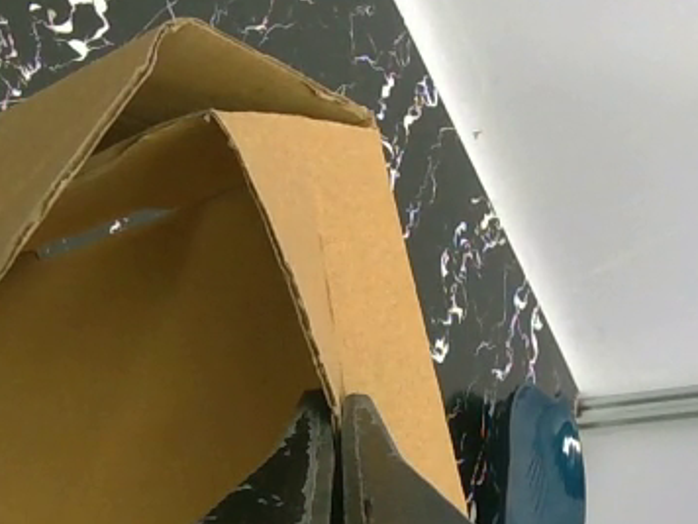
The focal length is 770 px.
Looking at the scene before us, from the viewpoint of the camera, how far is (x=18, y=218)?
0.12m

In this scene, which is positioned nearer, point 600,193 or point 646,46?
point 646,46

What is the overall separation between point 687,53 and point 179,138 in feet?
1.91

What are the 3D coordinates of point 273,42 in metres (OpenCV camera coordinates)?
(-0.046, -0.134, 0.477)

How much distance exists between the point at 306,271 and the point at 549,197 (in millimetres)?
638

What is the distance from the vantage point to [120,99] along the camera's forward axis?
121 millimetres

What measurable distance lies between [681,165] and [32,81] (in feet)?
1.81

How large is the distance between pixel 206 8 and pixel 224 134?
1.038 ft

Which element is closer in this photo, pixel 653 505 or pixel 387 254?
pixel 387 254

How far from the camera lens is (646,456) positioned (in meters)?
0.79

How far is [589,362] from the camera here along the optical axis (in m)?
0.85

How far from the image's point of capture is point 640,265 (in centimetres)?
75.4

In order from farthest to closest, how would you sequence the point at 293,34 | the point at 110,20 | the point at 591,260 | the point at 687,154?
the point at 591,260, the point at 687,154, the point at 293,34, the point at 110,20

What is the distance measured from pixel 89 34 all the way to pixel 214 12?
0.324 feet

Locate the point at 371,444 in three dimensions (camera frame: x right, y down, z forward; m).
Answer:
(0.003, 0.027, 0.111)

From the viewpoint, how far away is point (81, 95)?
0.418 feet

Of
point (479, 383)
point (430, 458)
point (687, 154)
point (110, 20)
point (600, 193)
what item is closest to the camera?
point (430, 458)

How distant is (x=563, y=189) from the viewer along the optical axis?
729 millimetres

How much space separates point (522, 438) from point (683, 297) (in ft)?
0.89

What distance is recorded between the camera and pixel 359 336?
0.485 ft

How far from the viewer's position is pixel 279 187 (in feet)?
0.45

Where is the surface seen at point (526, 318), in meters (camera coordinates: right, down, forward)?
(0.171, 0.055, 0.739)
